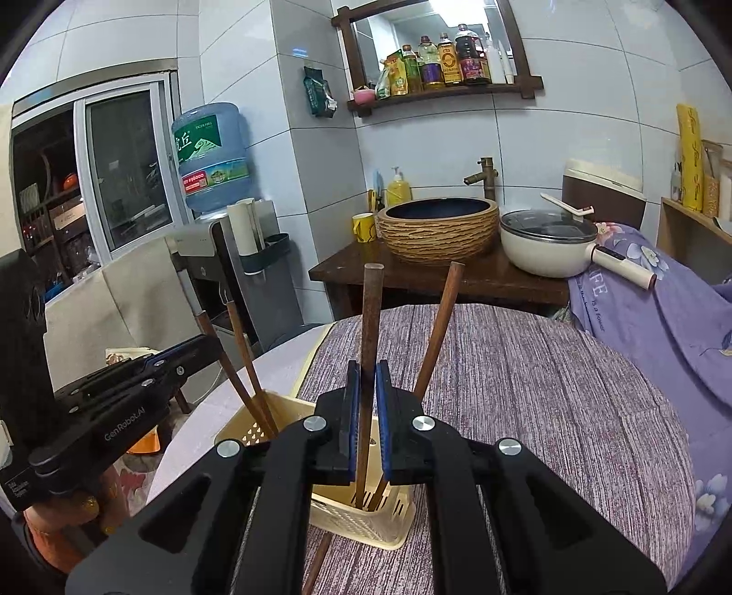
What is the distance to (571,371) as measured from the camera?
339 millimetres

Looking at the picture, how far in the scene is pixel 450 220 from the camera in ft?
2.20

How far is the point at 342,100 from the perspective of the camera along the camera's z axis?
37.83 inches

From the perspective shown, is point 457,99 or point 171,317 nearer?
point 457,99

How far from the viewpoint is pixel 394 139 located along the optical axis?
3.344 ft

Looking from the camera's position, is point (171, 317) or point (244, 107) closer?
point (244, 107)

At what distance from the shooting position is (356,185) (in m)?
1.12

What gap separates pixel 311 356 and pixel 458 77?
0.97m

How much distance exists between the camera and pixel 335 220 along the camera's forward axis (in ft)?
3.38

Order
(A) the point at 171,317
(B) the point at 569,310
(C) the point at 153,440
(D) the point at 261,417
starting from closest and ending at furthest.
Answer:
(D) the point at 261,417 < (C) the point at 153,440 < (B) the point at 569,310 < (A) the point at 171,317

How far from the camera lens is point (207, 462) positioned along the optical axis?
0.181ft

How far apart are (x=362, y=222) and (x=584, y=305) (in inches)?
32.78

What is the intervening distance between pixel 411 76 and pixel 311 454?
1.11 m

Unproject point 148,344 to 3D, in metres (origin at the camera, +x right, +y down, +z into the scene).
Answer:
(-0.855, 0.196, 0.857)

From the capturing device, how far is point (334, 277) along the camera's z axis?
0.89 meters

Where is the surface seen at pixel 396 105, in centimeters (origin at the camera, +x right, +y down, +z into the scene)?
(12.3, -76.0, 94.0)

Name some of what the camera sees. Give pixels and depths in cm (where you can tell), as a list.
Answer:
- cream plastic utensil basket [366, 517]: 12.6 cm
- purple striped cloth [525, 388]: 34.1 cm
- loose chopstick [320, 562]

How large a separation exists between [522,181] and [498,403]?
862 millimetres
